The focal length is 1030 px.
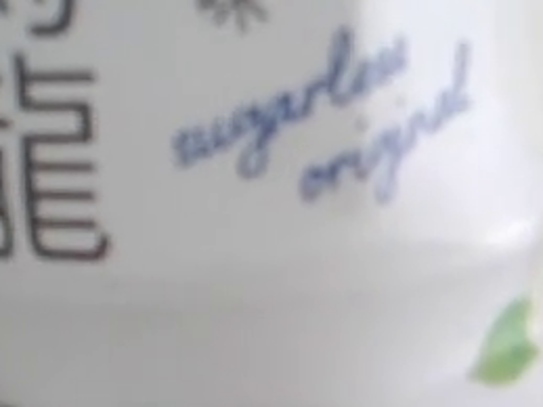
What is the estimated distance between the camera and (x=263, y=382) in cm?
7.2

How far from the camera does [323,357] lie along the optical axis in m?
0.072

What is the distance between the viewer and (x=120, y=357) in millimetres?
72

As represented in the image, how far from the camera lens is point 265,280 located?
70 mm

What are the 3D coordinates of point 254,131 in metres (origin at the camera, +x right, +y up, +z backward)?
(-0.001, 0.005, -0.067)

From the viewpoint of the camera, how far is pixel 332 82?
67mm

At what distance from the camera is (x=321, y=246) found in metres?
0.070

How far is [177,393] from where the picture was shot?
7.2cm

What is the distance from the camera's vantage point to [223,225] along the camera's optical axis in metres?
0.068

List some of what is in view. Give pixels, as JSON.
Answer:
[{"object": "white-labelled clear bottle", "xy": [248, 231]}]
